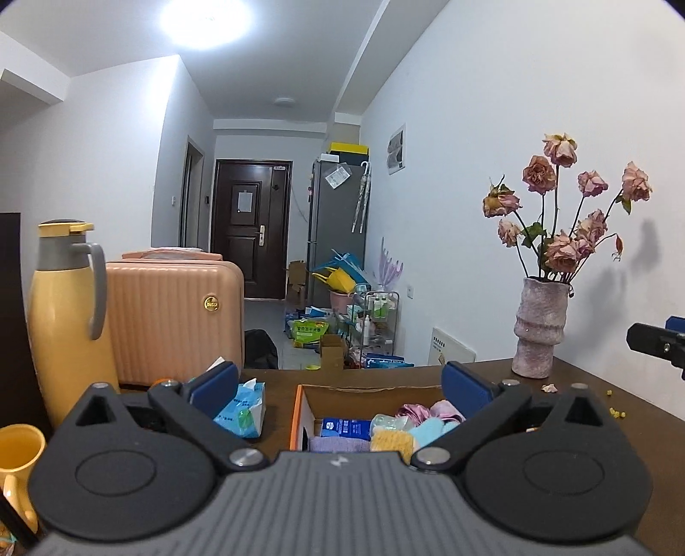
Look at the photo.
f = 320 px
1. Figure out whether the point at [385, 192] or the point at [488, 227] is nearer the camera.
point at [488, 227]
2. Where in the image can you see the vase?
[540, 329]
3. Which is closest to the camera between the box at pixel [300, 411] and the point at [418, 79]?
box at pixel [300, 411]
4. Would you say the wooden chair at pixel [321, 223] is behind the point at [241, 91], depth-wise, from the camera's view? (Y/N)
Not visible
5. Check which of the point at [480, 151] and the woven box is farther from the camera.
Not in frame
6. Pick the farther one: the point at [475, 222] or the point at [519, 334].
point at [475, 222]
